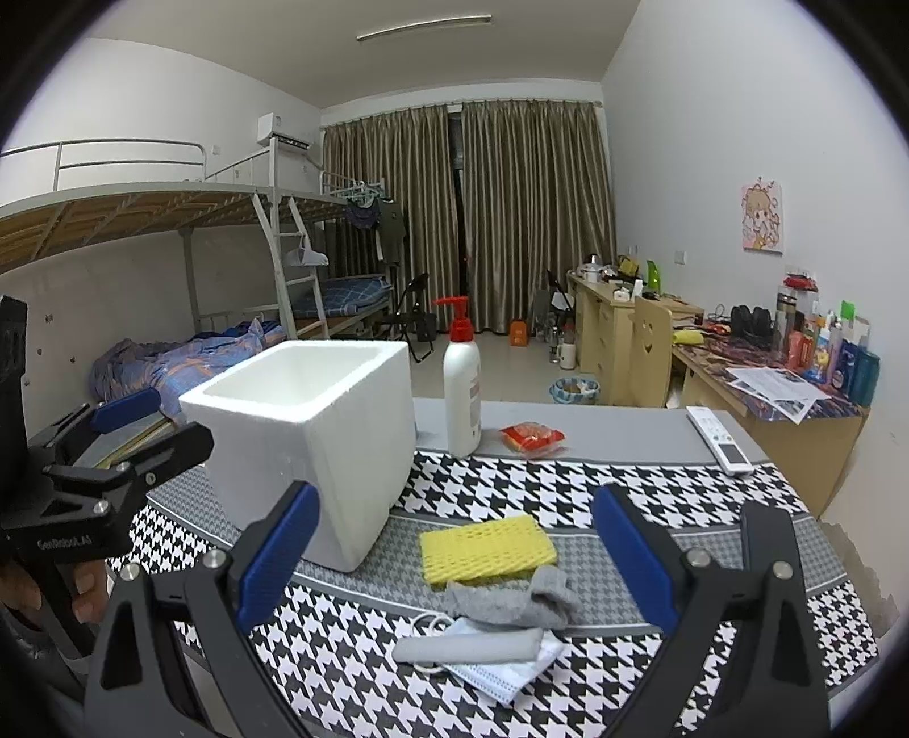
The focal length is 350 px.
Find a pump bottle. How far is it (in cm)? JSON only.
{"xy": [462, 392], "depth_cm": 40.4}
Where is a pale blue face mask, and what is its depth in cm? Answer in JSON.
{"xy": [500, 670], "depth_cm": 15.4}
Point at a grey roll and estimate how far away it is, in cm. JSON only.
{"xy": [469, 648], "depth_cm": 17.2}
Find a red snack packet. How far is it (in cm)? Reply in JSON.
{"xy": [533, 437], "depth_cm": 43.3}
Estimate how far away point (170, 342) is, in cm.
188.6
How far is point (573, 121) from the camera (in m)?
2.78
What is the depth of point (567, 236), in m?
3.33
